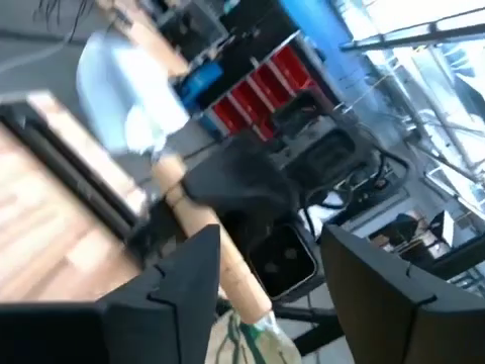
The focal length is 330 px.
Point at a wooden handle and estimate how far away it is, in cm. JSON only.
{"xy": [251, 301], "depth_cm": 15.7}
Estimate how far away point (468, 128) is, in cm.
421.1
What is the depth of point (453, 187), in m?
4.902
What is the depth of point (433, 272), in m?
0.604
